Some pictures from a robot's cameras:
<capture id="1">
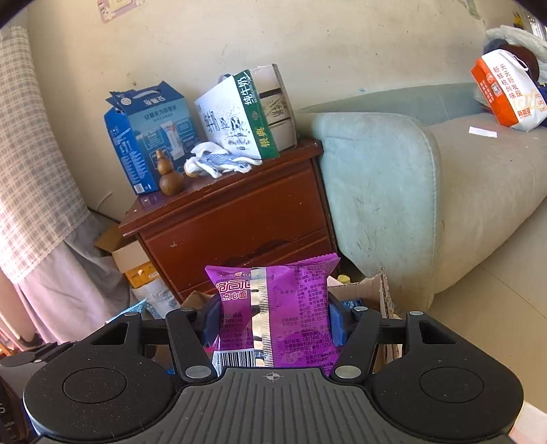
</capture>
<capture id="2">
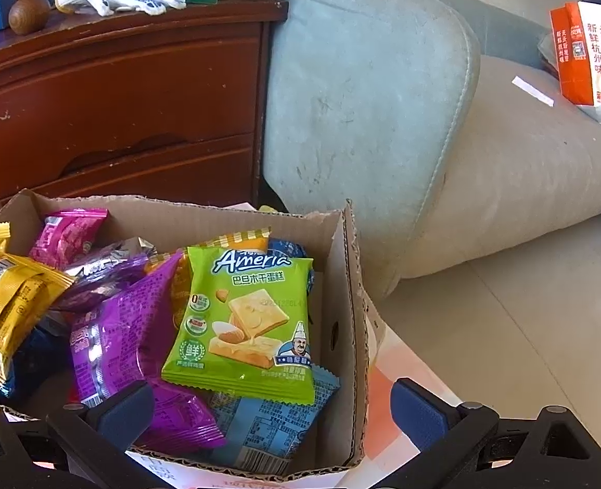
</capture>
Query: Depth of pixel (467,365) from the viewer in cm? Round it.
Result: Pixel (467,365) sits about 66 cm away.
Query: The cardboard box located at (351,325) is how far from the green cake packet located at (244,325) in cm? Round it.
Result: About 6 cm, straight-line.
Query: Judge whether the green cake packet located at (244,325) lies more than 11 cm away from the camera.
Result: Yes.
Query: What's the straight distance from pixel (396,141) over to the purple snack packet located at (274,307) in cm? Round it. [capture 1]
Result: I'd say 31 cm.
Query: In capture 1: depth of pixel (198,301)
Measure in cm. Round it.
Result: About 39 cm from the camera.
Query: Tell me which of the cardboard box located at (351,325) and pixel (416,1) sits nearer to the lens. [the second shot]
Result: The cardboard box located at (351,325) is nearer the lens.
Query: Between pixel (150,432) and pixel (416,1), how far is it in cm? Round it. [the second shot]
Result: Around 40 cm, point to point.
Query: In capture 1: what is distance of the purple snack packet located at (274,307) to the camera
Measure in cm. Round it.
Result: It's about 12 cm away.
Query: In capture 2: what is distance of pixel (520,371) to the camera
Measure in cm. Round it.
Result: Around 66 cm.
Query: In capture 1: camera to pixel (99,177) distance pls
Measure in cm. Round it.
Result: 77 cm or so.
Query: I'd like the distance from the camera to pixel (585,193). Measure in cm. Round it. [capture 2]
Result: 68 cm from the camera.
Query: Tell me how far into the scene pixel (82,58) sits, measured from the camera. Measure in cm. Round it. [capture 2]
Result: Pixel (82,58) sits about 39 cm away.
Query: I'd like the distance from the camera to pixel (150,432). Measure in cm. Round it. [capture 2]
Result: Roughly 17 cm.
